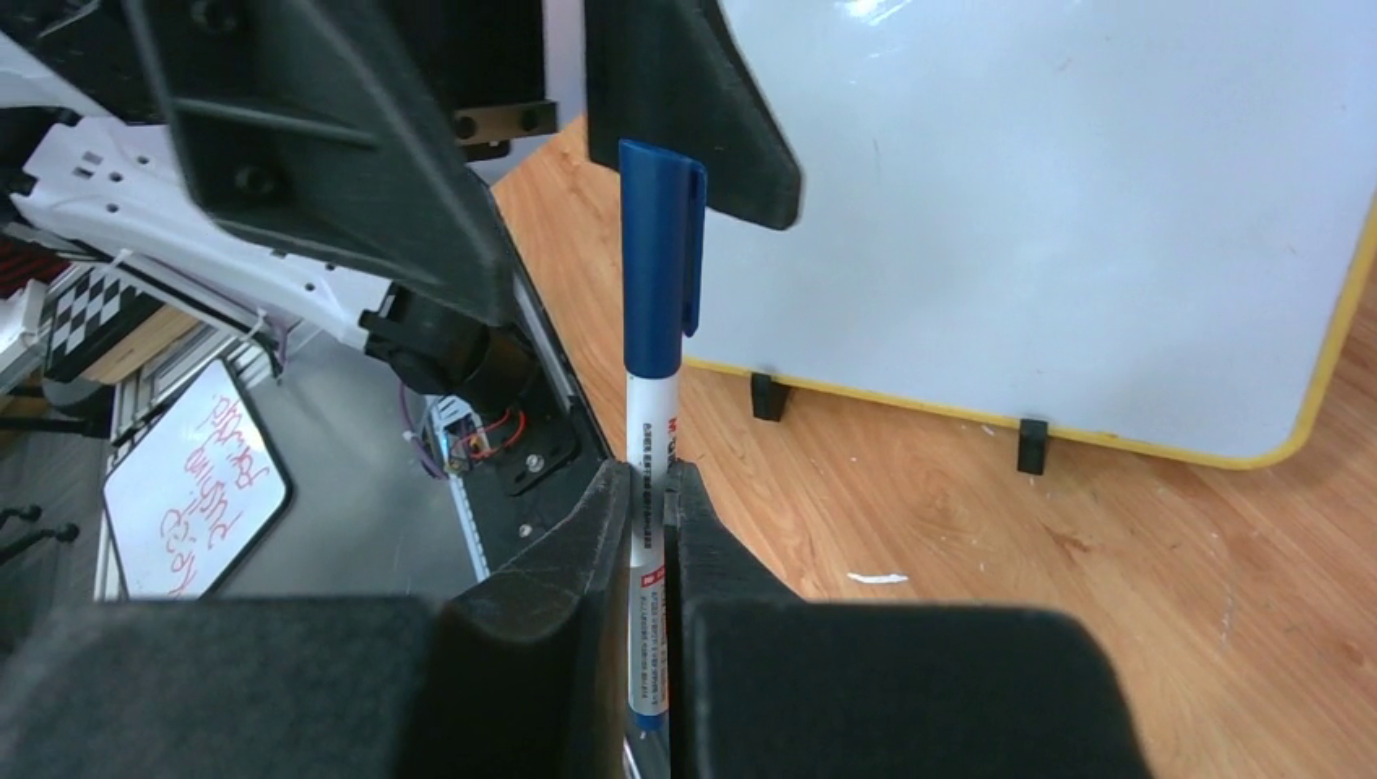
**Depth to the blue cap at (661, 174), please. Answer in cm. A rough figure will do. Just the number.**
11

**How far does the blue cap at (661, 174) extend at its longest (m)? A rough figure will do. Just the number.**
0.04

